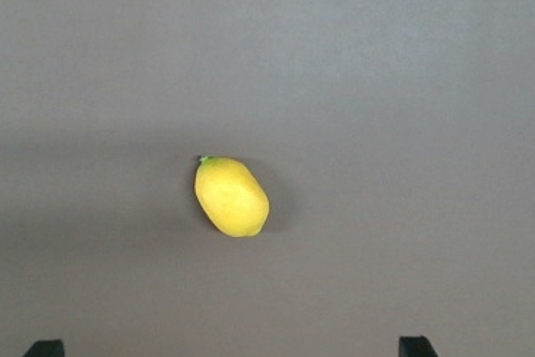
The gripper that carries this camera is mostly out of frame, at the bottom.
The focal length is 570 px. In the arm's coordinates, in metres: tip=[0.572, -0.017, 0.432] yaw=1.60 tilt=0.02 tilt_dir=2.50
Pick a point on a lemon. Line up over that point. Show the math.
Lemon: at (233, 199)
Going straight down, the gripper lands at: (251, 155)
Gap right in the image ≈ -0.018 m
Gap up in the image ≈ -0.036 m
Image right, in the arm's axes = (cos(yaw), sin(yaw)) = (cos(1.60), sin(1.60)) = (-0.029, 1.000)
Image up, in the arm's axes = (-sin(yaw), cos(yaw)) = (-1.000, -0.029)
Move = gap right * image right + gap up * image up = -0.018 * (-0.029, 1.000) + (-0.036) * (-1.000, -0.029) = (0.037, -0.017) m
Target = tip + move = (0.572, -0.017) + (0.037, -0.017) = (0.609, -0.034) m
Distance to move = sqrt(0.037^2 + (-0.017)^2) = 0.041 m
Already lined up (within 0.02 m)? 0.041 >= 0.02, so no
